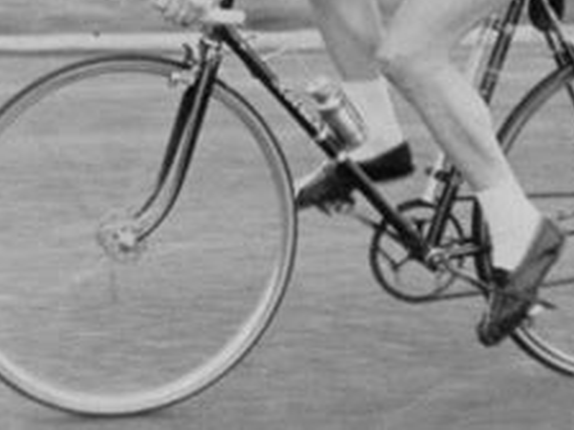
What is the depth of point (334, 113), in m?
4.980
